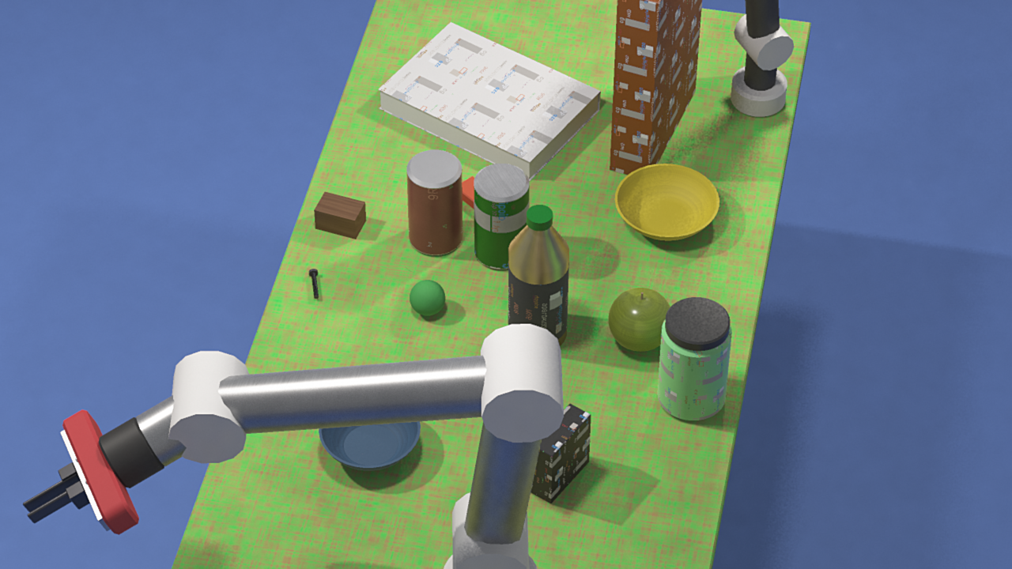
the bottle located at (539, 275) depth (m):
2.99
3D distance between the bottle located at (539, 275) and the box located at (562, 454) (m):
0.22
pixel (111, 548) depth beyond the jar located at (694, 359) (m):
0.78
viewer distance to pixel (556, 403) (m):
2.55
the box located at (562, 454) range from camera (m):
2.90
